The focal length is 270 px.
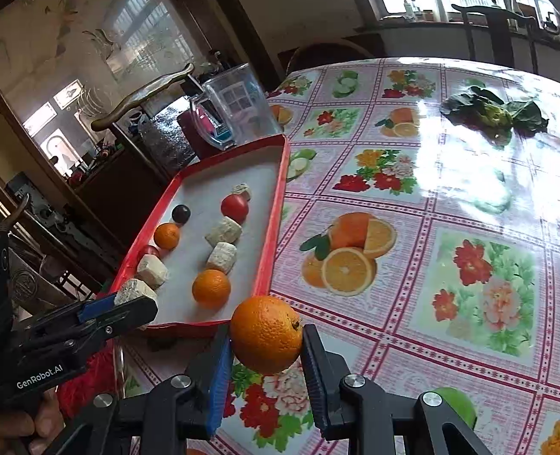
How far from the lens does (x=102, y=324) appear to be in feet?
0.42

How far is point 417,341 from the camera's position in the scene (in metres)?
0.14

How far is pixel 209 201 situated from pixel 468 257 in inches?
12.94

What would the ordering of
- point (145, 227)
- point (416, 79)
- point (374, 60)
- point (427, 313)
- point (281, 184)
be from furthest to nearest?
1. point (374, 60)
2. point (416, 79)
3. point (145, 227)
4. point (281, 184)
5. point (427, 313)

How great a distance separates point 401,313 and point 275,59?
2003 millimetres

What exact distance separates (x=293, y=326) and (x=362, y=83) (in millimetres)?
479

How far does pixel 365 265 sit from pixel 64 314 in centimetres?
25.1

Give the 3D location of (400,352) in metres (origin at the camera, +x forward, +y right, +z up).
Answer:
(0.143, 0.079, -0.077)

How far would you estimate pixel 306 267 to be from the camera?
0.22m

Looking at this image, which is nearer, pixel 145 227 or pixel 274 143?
pixel 145 227

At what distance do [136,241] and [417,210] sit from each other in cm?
34.2

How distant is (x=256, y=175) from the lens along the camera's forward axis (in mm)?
371

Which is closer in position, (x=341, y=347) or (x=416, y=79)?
(x=341, y=347)

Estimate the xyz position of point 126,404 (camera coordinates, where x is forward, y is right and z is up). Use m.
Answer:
(0.060, -0.049, -0.055)

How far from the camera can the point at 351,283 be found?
0.20 meters

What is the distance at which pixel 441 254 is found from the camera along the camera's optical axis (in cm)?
18.1

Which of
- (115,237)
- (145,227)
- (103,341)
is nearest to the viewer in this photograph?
(103,341)

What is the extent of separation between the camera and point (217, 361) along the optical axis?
0.09 m

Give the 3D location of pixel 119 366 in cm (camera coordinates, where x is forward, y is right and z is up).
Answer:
(22.0, -17.6, -14.7)

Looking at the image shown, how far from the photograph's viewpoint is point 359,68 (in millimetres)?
450

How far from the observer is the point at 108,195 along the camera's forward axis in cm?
104.6

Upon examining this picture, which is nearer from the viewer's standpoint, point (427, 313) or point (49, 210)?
point (427, 313)

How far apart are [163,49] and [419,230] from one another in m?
1.74
